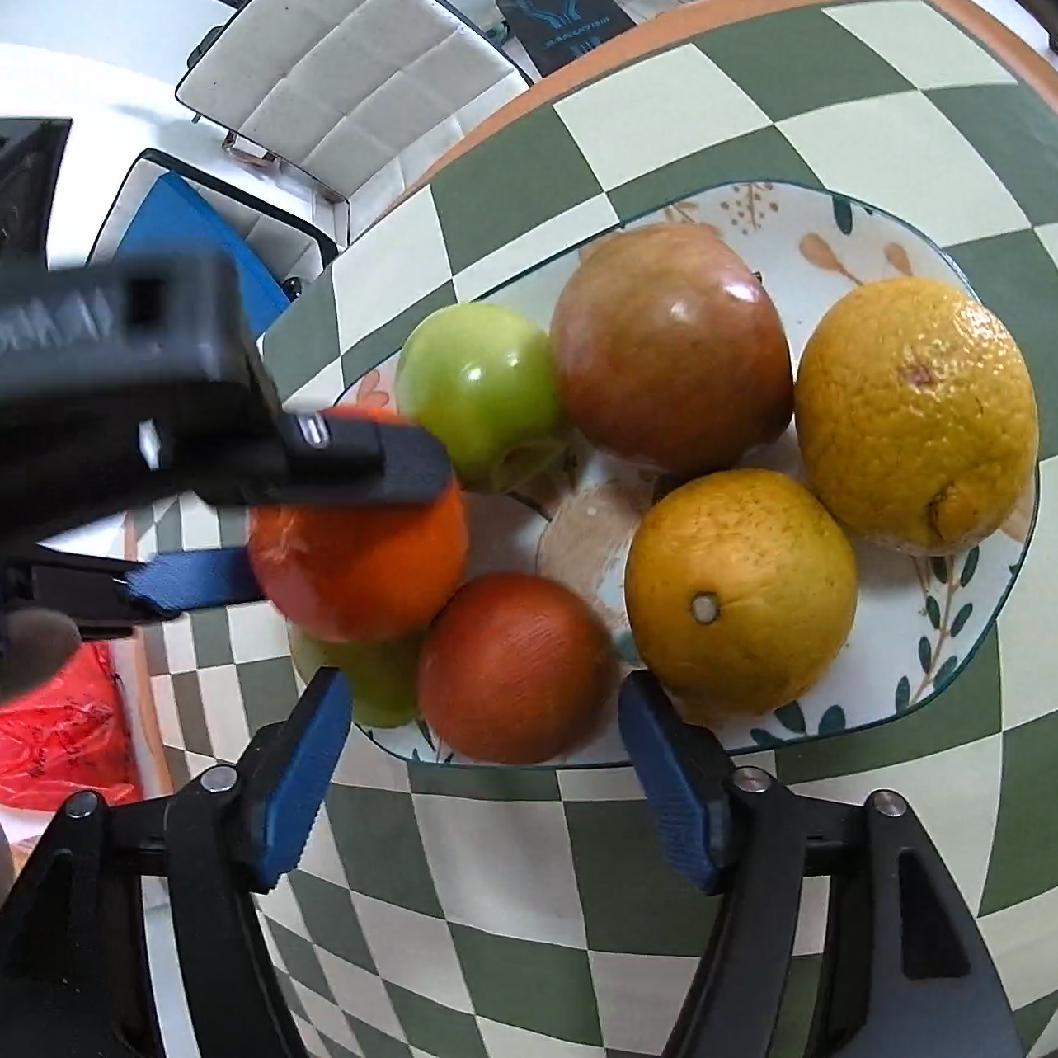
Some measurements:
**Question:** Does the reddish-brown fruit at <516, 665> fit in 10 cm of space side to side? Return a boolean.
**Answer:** true

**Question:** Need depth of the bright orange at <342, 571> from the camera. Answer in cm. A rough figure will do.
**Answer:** approx. 11 cm

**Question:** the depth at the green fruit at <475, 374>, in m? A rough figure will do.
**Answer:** approx. 0.13 m

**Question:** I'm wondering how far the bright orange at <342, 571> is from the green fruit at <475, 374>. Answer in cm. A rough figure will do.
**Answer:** approx. 6 cm

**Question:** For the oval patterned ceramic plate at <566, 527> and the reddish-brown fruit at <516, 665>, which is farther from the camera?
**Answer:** the oval patterned ceramic plate

